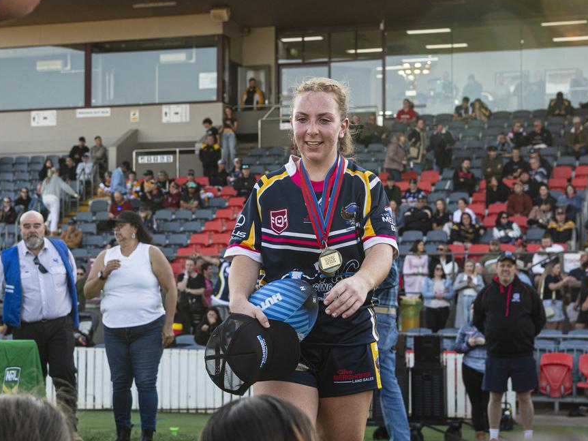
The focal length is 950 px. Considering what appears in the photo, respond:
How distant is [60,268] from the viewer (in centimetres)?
801

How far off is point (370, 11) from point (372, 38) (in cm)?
115

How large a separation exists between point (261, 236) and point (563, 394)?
970cm

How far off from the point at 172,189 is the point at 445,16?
10540 mm

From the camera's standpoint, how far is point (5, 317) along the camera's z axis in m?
7.84

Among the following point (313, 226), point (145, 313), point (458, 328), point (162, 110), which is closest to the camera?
point (313, 226)

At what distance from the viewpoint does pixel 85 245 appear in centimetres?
2127

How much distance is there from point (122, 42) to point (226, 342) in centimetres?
2670

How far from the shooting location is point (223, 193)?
2314 cm

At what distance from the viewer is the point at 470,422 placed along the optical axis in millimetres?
11243

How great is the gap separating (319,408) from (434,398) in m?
6.39

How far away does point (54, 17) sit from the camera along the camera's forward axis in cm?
2859

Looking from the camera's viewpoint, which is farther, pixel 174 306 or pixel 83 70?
pixel 83 70

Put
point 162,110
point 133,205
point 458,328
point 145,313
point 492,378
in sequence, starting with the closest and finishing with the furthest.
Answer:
point 145,313 < point 492,378 < point 458,328 < point 133,205 < point 162,110

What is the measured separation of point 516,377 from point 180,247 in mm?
12218

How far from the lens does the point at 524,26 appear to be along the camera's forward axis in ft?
93.3

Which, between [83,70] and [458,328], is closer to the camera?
[458,328]

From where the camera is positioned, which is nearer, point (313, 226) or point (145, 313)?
point (313, 226)

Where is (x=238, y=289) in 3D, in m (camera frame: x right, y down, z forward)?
(-0.22, 0.27, 3.77)

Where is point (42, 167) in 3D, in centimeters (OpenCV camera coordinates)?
(-721, -153, 2697)

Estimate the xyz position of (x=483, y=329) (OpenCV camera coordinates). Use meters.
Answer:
(1.92, 1.11, 9.72)

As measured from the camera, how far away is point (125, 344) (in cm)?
790

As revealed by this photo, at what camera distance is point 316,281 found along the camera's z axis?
3.77 m
